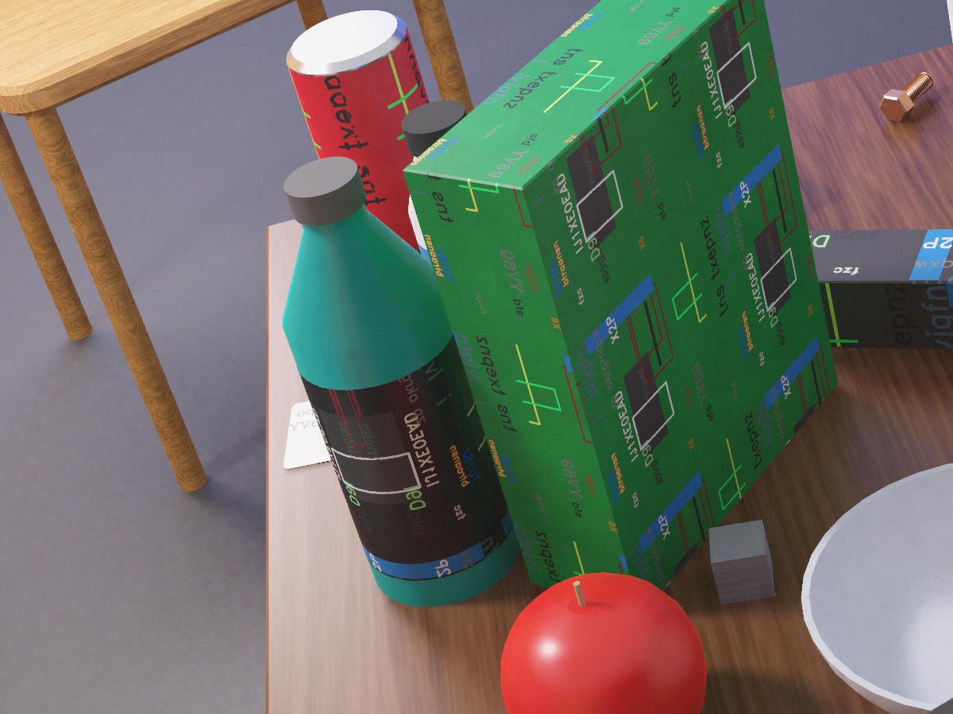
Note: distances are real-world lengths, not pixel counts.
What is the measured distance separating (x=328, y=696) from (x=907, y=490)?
0.821ft

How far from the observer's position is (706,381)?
2.849ft

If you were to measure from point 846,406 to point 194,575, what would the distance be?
1.133 metres

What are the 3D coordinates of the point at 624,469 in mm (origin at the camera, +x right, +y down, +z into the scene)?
(58, 44, 832)

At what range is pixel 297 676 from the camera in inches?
34.88

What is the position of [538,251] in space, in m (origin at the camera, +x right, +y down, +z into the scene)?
(0.023, -0.038, 0.764)

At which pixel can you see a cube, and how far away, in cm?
(741, 562), 84.3 cm

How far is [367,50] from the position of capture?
42.75 inches

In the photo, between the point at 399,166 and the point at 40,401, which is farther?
the point at 40,401

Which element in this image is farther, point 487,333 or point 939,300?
point 939,300

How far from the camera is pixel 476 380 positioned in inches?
32.84

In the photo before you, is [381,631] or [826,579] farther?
[381,631]

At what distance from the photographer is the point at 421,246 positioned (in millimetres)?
979

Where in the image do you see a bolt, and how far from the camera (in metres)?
[904,98], 1.127 metres

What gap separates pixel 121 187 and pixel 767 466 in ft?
6.157

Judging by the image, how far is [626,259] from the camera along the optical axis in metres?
0.808

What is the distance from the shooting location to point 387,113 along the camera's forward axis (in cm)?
110.0

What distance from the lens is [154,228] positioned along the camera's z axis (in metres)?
2.572

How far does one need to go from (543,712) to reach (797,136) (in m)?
0.487
